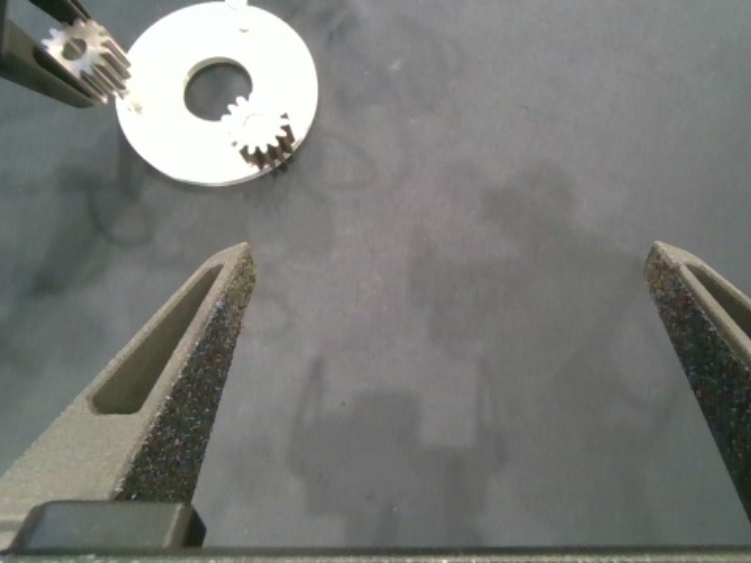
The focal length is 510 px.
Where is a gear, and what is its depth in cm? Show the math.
Position in the image: (80, 46)
Opposite edges: (73, 75), (110, 37)
Size in the image = sqrt((110 - 73)^2 + (75 - 37)^2) = 53 px
Actual size: about 3.0 cm
Depth = focal length * actual size / size in the image = 510 * 3.0 / 53 = 28.9 cm
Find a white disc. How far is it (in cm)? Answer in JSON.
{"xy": [213, 33], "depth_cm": 36.0}
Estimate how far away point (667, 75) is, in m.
0.375
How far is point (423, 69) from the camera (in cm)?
37.0
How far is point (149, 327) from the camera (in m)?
0.093
